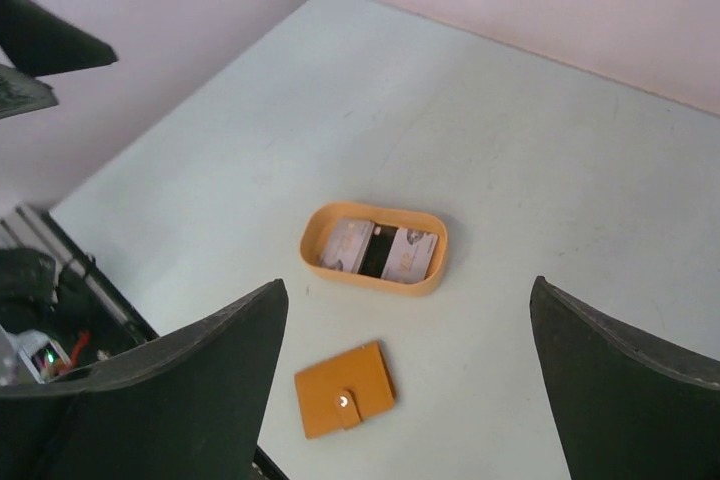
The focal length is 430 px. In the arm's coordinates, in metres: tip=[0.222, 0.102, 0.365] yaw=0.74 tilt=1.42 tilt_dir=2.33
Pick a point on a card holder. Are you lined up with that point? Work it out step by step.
Card holder: pixel (345, 389)
Going straight down, the gripper lands at: (463, 424)
Offset right in the image ≈ -0.128 m
Offset up in the image ≈ 0.037 m
Image right, in the arm's axes = (cos(yaw), sin(yaw)) = (cos(0.74), sin(0.74)) = (0.738, 0.674)
Image up, in the arm's axes = (-sin(yaw), cos(yaw)) = (-0.674, 0.738)
Move = offset right × image right + offset up × image up = -0.128 × (0.738, 0.674) + 0.037 × (-0.674, 0.738) = (-0.119, -0.059) m
Goal = tip + move = (0.222, 0.102) + (-0.119, -0.059) = (0.103, 0.043) m
Distance to move = √((-0.119)² + (-0.059)²) = 0.133 m
Lined up (within 0.02 m)? 0.133 ≥ 0.02, so no
